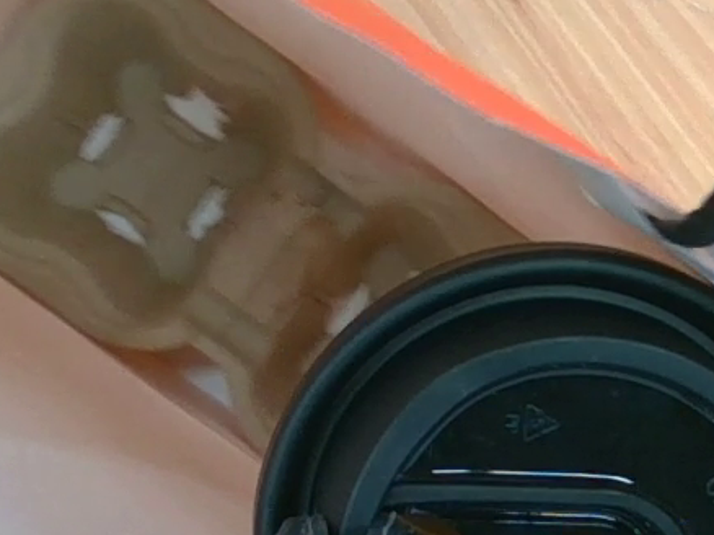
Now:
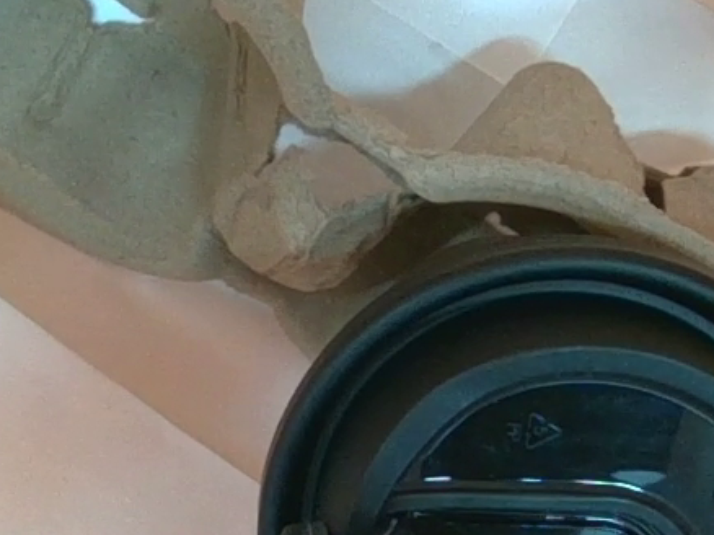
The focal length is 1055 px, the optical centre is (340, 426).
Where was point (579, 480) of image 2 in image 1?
moved
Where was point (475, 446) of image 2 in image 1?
moved
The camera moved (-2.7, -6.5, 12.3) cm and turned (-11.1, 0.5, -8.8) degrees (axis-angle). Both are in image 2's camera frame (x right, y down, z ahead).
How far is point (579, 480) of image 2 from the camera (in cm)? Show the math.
Match in image 1: it moved, so can't triangulate
Estimated depth ≈ 14.6 cm
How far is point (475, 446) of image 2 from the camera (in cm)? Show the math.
Match in image 1: it moved, so can't triangulate
Estimated depth ≈ 14.5 cm
